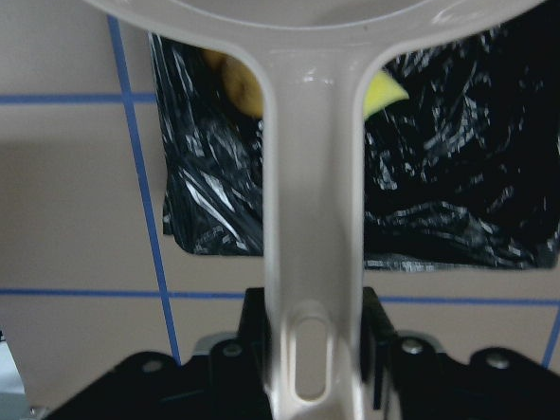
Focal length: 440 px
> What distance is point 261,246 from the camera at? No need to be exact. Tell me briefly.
Maybe 376 mm.
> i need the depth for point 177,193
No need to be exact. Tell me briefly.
Looks like 364 mm.
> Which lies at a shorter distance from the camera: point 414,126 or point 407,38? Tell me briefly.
That's point 407,38.
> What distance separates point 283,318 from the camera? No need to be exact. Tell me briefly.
Somewhere near 144 mm.
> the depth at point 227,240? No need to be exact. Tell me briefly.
It's about 376 mm away.
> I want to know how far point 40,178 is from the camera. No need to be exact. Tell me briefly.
Depth: 475 mm.
